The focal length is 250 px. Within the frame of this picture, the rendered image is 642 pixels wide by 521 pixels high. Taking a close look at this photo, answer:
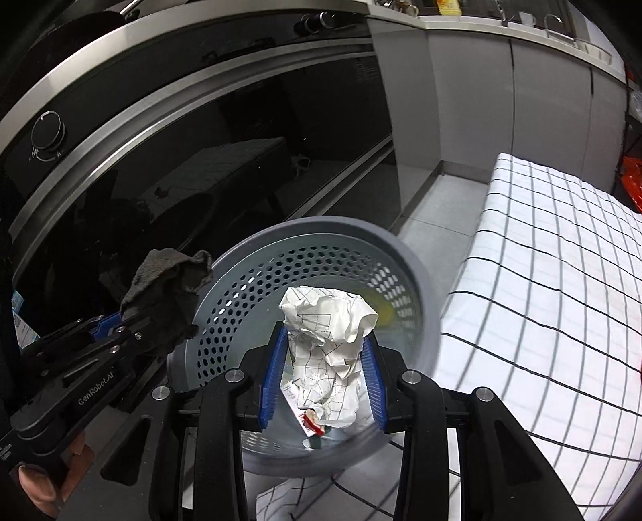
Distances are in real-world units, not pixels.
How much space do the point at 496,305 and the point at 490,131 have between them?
3.310 ft

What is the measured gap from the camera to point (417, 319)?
0.607 ft

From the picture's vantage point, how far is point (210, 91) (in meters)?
0.236

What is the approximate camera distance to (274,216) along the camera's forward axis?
407 millimetres

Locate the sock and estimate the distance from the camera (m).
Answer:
[164, 293], 0.144 m

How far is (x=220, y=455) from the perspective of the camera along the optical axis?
4.3 cm

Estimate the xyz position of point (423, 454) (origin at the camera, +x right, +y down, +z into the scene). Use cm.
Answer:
(2.4, 4.4, 4.4)

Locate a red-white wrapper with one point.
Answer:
[311,421]

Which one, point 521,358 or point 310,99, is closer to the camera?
point 521,358

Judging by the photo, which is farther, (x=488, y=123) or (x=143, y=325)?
(x=488, y=123)

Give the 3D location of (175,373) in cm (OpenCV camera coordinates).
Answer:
(-14.1, 9.6, 19.1)

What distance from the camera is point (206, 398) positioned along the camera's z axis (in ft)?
0.205

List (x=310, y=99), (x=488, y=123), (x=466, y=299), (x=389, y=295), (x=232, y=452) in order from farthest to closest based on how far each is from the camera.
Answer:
(x=488, y=123) > (x=310, y=99) > (x=389, y=295) > (x=466, y=299) > (x=232, y=452)

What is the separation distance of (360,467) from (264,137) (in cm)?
41.3

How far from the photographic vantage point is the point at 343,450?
0.121 metres

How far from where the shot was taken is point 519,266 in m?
0.191

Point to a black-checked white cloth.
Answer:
(561, 289)

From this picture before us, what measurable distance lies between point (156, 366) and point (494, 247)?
18.96 inches

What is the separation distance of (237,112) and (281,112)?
3.20 inches

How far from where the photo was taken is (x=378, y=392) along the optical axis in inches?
2.90

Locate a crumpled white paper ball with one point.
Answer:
(329,321)
